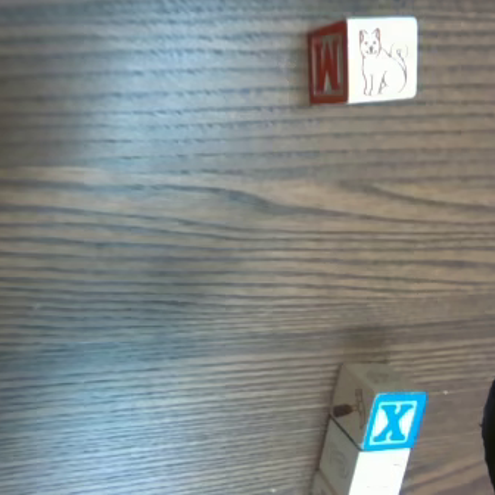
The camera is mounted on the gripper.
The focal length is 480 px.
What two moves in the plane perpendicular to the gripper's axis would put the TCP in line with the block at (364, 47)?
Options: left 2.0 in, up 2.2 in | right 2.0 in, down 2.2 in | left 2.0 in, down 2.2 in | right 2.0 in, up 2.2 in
right 2.0 in, up 2.2 in
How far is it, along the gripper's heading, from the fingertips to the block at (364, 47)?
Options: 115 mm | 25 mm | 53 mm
115 mm
